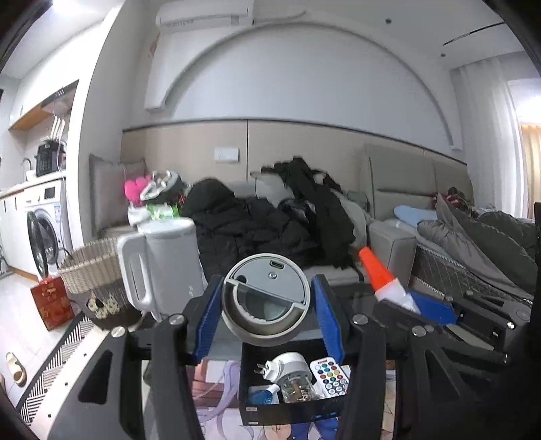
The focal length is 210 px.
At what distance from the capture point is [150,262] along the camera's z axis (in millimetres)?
360

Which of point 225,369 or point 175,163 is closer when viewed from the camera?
point 225,369

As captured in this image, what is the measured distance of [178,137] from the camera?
1301 mm

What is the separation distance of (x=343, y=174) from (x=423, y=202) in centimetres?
80.2

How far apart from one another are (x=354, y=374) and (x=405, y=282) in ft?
3.69

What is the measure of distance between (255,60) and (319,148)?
88.8 centimetres

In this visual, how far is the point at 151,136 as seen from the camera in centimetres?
126.9

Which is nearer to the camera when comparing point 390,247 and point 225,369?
point 225,369

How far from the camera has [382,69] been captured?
136.5cm

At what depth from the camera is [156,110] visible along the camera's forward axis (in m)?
1.24

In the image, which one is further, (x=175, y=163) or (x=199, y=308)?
(x=175, y=163)

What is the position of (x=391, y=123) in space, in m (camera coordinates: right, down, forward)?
(1.103, -0.912, 1.472)

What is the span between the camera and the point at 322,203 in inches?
35.89

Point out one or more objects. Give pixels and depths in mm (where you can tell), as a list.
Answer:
- white electric kettle [162,264]: 365 mm
- white plug adapter [282,369]: 235 mm
- wicker basket [91,264]
- glue bottle [380,279]: 126 mm
- small glass jar [298,389]
- black open box [291,411]

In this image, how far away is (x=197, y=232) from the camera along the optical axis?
97.3cm

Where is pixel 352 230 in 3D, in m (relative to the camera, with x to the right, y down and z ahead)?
(0.380, 0.026, 0.891)

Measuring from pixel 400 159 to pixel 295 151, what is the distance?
2.999ft

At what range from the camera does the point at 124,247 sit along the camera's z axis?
31.3 centimetres
